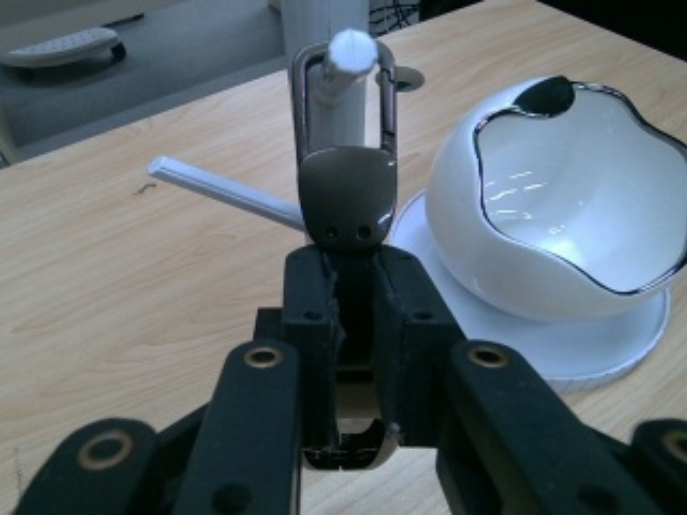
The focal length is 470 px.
<question>Camera-to-pixel (x=13, y=196) range? Reply in plain English.</question>
<answer>It's about 14.1 inches away.</answer>
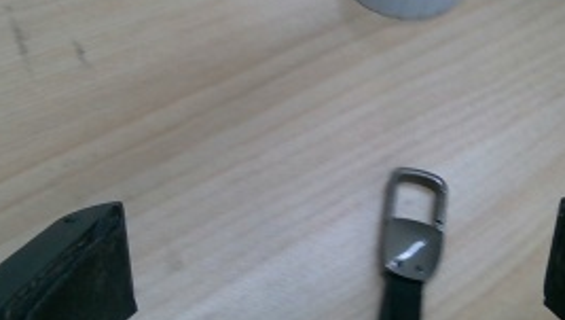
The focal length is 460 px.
<question>Camera-to-pixel (x=191, y=183) range? Reply in plain English.</question>
<answer>It's about 6.7 inches away.</answer>
